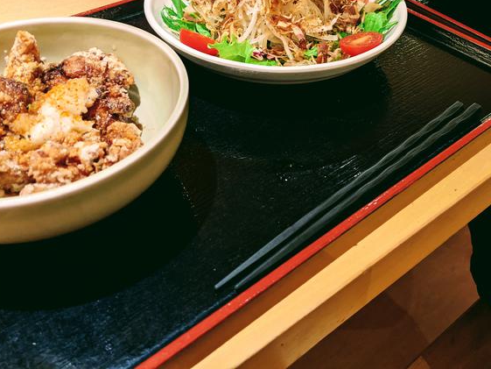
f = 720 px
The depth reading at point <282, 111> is twenty inches.
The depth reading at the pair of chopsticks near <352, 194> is seventeen inches.
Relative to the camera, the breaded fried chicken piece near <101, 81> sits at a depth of eighteen inches.
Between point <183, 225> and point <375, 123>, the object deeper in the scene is point <375, 123>.
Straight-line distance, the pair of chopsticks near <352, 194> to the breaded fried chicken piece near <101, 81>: seven inches.
